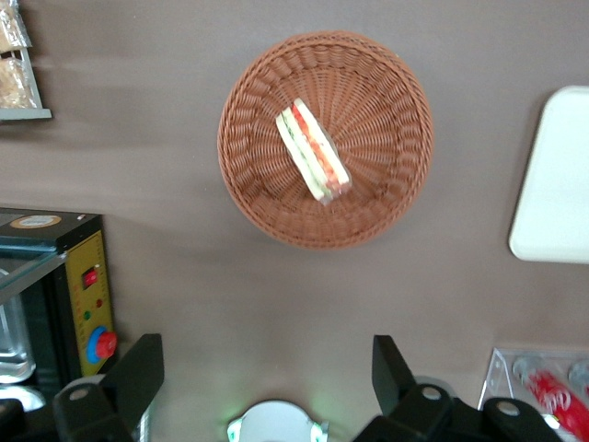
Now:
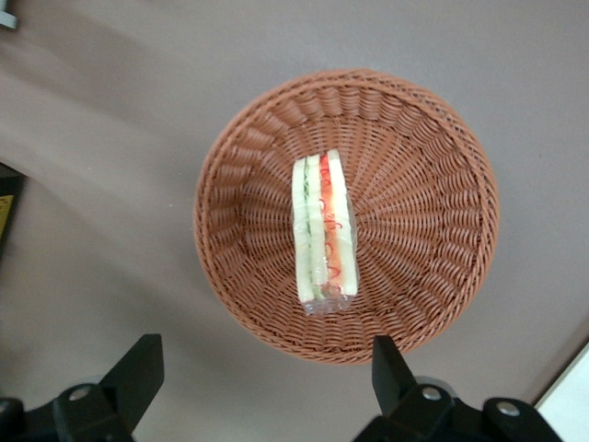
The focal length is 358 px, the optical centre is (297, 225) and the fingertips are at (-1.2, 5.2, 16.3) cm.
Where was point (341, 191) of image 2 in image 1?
[314, 123]
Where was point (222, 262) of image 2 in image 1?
[258, 209]
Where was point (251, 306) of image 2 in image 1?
[290, 229]
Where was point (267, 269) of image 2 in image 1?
[289, 202]
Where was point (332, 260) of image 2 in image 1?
[325, 167]
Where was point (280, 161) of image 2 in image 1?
[265, 123]
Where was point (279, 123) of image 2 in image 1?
[253, 98]
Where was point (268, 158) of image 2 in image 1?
[256, 125]
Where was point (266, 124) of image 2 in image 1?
[245, 102]
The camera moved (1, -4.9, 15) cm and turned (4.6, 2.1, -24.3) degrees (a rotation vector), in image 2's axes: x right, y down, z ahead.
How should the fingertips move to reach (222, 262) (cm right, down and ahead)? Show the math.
Match in image 1: (258, 209)
Lens distortion: small
With the camera's turn undone = (258, 209) rotated by (-4.6, -2.1, 24.3) degrees = (249, 219)
Shift in y = 219 - 262 = -43 px
Pixels from centre = 219 - 225 = -6 px
Depth = (focal length × move down - pixels from centre × move ahead) / shift = (358 × (-4.9) - (-6) × 15) / (-43) = (-1754.2 - (-90)) / (-43) = -1664.2 / (-43) = 38.7 cm
Right of the camera = (x - centre x) × depth / focal length = (222 - 297) × 38.7 / 358 = -8.1 cm
Down from the camera = (y - centre y) × depth / focal length = (262 - 225) × 38.7 / 358 = 4.0 cm
Offset = (right, down, depth) - fingertips = (-8.1, 4.0, 38.7) - (-1.2, 5.2, 16.3) = (-6.9, -1.2, 22.4) cm
Is that point where the fingertips would close? no
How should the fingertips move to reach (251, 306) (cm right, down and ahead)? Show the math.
Match in image 1: (290, 229)
Lens distortion: small
With the camera's turn undone = (290, 229) rotated by (-4.6, -2.1, 24.3) degrees = (270, 251)
Shift in y = 251 - 306 = -55 px
Pixels from centre = 251 - 225 = 26 px
Depth = (focal length × move down - pixels from centre × move ahead) / shift = (358 × (-4.9) - 26 × 15) / (-55) = (-1754.2 - 390) / (-55) = -2144.2 / (-55) = 39.0 cm
Right of the camera = (x - centre x) × depth / focal length = (251 - 297) × 39.0 / 358 = -5.0 cm
Down from the camera = (y - centre y) × depth / focal length = (306 - 225) × 39.0 / 358 = 8.8 cm
Offset = (right, down, depth) - fingertips = (-5.0, 8.8, 39.0) - (-1.2, 5.2, 16.3) = (-3.8, 3.6, 22.7) cm
Is that point where the fingertips would close? no
